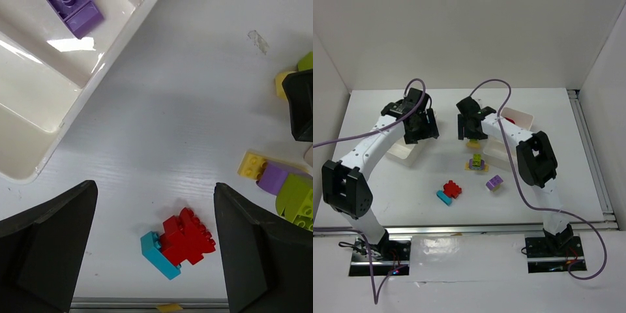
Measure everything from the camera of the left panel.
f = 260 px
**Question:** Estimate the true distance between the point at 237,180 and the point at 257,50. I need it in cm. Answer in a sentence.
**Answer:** The distance is about 16.2 centimeters.

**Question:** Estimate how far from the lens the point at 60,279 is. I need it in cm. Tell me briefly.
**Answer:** About 10.2 centimeters.

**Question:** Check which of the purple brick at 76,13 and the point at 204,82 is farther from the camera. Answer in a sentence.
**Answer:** The point at 204,82 is farther.

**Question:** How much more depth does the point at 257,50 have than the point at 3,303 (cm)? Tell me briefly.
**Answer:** 20.9 centimeters behind.

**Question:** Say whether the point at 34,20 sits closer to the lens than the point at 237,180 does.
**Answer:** Yes.

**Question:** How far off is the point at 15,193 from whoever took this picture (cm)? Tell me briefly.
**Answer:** Depth: 30.5 centimeters.

